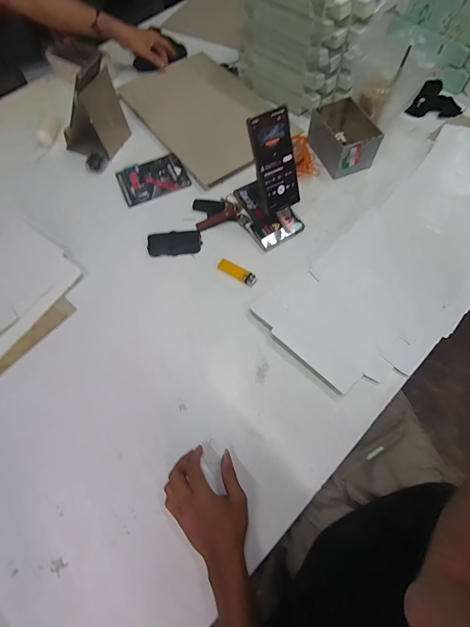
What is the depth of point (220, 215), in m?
0.671
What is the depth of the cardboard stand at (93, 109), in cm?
70.2
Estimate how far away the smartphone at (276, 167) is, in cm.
56.9
